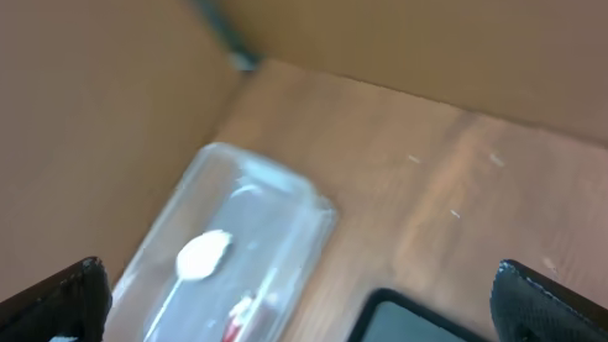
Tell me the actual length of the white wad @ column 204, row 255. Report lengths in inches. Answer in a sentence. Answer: The longest visible dimension of the white wad @ column 204, row 255 is 3.6 inches.
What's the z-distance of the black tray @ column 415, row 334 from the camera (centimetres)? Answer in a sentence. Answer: The black tray @ column 415, row 334 has a depth from the camera of 46.1 centimetres.
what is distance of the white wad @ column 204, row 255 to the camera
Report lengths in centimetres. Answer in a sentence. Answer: The white wad @ column 204, row 255 has a depth from the camera of 56.9 centimetres.
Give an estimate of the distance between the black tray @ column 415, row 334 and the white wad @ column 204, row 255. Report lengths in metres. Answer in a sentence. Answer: The estimated distance from the white wad @ column 204, row 255 to the black tray @ column 415, row 334 is 0.296 metres.
